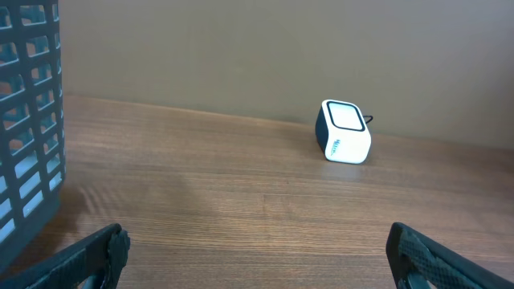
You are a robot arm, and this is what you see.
Query: Give the horizontal offset in the image from the fingertips to the basket @ (33, 164).
A: right by 8 in B: left by 8 in
Result: B
